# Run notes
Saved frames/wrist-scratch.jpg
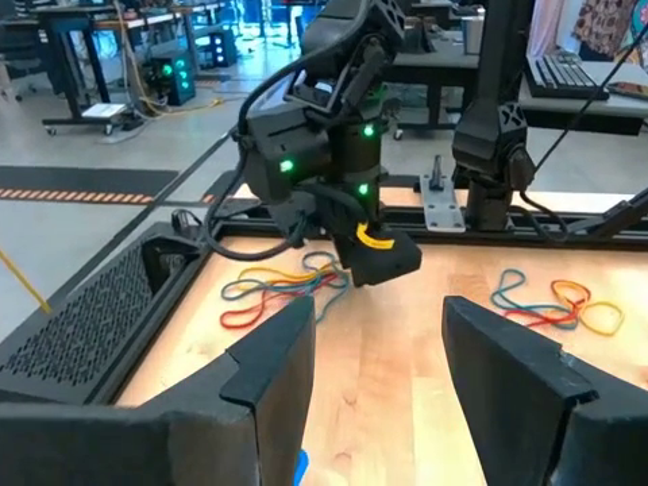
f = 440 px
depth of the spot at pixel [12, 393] 74.7 centimetres
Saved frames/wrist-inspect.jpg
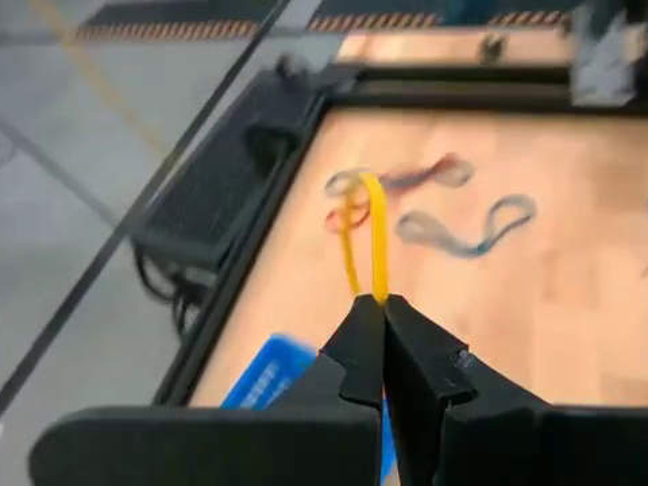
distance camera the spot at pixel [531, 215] 39.3 centimetres
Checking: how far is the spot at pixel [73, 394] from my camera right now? 136.5 centimetres
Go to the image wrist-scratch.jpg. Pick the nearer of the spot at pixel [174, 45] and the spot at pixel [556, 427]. the spot at pixel [556, 427]
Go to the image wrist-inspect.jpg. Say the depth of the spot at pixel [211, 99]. 223.2 centimetres
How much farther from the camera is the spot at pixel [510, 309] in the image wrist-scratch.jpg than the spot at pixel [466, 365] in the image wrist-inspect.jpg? 39.3 centimetres
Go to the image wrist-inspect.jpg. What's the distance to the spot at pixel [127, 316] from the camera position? 150.3 centimetres
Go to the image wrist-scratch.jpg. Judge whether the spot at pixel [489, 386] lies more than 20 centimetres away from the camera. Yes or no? no
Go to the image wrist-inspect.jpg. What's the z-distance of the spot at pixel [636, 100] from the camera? 42.7 centimetres
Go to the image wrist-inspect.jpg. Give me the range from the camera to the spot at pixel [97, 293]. 159.9 centimetres
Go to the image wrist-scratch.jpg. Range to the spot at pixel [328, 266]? 54.3 centimetres
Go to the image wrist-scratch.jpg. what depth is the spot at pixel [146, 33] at 460.9 centimetres
